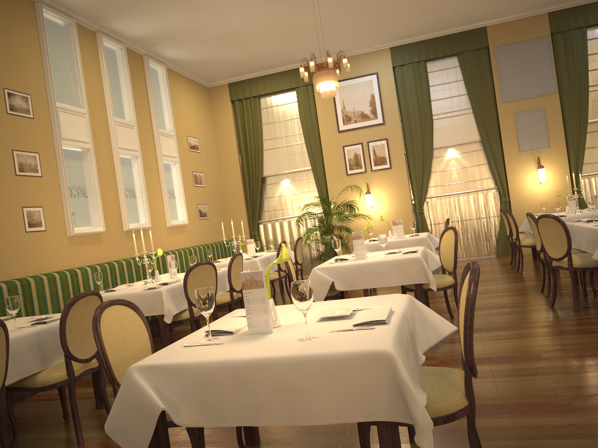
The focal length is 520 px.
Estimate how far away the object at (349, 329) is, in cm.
207.8
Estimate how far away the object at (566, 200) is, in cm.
788.8
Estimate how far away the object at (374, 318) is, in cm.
224.3
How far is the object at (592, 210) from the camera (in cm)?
564.8
